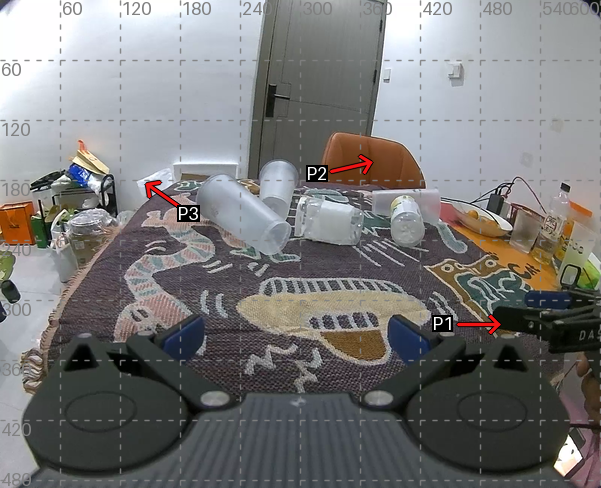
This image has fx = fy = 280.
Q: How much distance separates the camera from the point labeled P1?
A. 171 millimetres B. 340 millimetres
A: A.
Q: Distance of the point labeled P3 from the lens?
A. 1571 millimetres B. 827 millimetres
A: A.
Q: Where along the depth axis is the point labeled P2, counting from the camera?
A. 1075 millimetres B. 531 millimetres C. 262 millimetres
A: A.
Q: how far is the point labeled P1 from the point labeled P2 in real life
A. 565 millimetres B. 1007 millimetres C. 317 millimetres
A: B.
